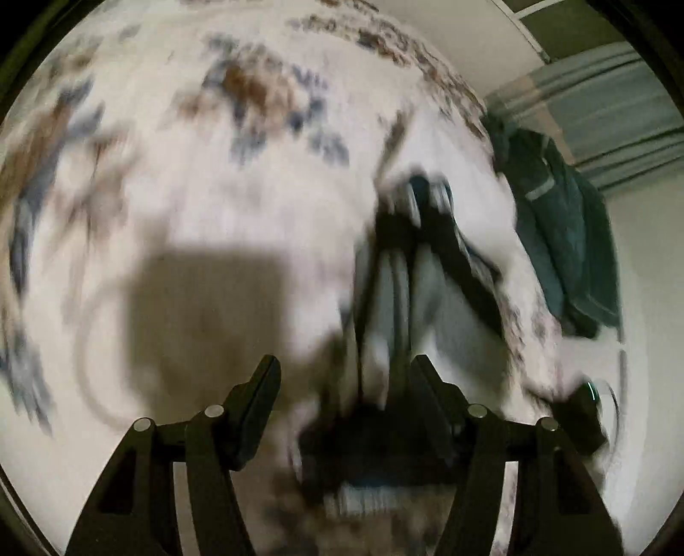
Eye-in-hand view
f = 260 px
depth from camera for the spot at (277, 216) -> 18.8 cm
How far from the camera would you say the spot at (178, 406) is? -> 12.0 cm
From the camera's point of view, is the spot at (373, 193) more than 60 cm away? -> no
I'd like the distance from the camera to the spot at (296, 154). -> 20.9 cm
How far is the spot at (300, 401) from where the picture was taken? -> 17.0 cm
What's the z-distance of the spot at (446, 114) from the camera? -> 45.8 cm
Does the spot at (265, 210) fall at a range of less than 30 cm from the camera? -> yes
